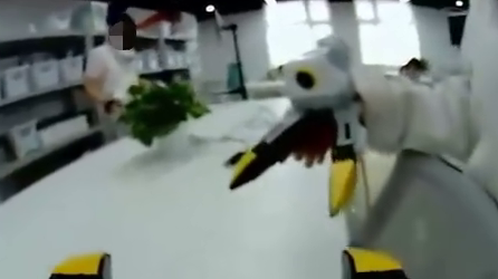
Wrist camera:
Does moving the plant to the image centre require increasing its x-coordinate? Answer in JSON.
=> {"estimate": "yes"}
Which side of centre, right or left, is the only one the plant is absent from? Answer in JSON.
=> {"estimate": "right"}
